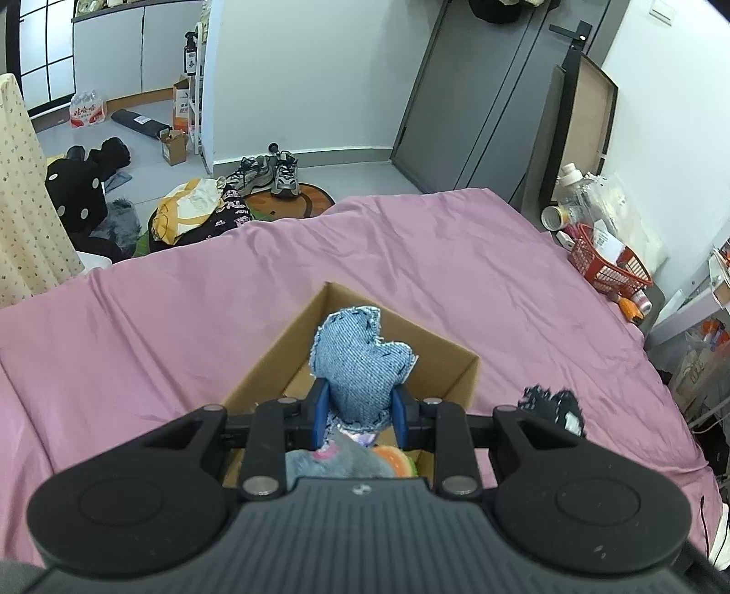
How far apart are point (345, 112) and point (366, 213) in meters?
1.050

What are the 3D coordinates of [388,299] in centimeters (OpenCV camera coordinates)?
(3.3, -0.5, 39.8)

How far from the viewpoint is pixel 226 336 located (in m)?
0.324

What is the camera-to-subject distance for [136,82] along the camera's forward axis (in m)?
1.432

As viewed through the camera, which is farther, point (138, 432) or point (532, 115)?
point (532, 115)

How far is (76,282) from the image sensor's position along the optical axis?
304mm

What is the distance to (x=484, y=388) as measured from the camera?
13.09 inches

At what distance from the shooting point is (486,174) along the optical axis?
118.4cm

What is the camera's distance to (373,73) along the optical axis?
1.173 m

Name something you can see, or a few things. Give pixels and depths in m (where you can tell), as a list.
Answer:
- orange soft toy [393,462]
- grey plush [338,462]: 0.175 m
- pink bedspread [456,274]: 0.453 m
- red basket [607,270]: 0.523 m
- blue denim heart pillow [361,366]: 0.127 m
- open cardboard box [274,361]: 0.244 m

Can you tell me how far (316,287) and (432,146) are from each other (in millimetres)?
1252

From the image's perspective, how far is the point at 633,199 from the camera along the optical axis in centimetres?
71.8

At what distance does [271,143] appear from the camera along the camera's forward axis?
1.217 meters

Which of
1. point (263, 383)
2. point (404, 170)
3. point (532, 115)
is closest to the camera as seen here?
point (263, 383)

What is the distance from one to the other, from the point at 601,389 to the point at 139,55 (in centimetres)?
251.2

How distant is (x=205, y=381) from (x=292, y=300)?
13.1 cm

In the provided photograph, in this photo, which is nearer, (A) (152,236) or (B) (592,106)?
(B) (592,106)

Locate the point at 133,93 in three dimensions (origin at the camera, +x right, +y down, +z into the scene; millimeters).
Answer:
(-1432, -1329, 1473)
